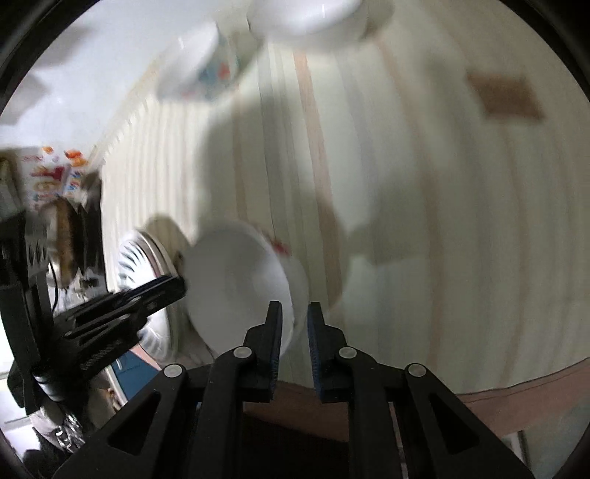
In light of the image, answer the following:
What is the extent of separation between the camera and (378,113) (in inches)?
5.61

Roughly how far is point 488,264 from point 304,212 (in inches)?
5.90

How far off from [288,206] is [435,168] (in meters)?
0.121

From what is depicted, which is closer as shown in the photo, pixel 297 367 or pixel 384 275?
pixel 384 275

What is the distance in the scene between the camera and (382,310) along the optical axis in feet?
0.521

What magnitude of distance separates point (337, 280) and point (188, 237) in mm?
184

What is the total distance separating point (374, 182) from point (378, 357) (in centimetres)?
13.8

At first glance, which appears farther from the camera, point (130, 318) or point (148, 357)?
point (148, 357)

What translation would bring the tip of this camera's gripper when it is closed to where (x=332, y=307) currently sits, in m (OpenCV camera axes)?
(0.030, 0.008, 0.049)

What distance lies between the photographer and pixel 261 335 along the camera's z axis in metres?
0.081

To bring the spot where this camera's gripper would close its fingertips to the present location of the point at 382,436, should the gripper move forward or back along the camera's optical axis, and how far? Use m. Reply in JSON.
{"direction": "back", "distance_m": 0.092}

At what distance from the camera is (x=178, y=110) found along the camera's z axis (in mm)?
252

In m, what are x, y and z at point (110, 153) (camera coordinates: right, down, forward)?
(-0.489, -0.260, 0.411)

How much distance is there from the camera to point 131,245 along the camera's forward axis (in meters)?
0.261

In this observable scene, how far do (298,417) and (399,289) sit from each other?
18.6 cm

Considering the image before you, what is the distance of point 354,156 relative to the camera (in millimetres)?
157

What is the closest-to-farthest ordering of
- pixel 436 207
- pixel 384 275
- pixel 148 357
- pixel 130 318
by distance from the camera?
1. pixel 130 318
2. pixel 436 207
3. pixel 384 275
4. pixel 148 357

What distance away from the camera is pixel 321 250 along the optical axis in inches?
6.99

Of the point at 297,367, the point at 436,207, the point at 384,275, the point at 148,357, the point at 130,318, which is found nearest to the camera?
the point at 130,318

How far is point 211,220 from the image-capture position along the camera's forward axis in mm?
232

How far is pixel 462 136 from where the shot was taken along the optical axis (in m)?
0.115

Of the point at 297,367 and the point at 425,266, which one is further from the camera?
the point at 297,367

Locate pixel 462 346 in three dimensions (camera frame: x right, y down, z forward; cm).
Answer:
(13.0, 7.4, 12.9)

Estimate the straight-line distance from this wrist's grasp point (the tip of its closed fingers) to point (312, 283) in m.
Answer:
0.057

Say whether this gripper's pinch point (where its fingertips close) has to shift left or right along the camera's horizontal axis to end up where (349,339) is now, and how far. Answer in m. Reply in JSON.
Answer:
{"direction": "right", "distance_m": 0.044}

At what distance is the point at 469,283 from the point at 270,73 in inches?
10.24

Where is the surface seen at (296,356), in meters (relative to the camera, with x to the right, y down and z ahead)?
(0.002, 0.100, 0.200)
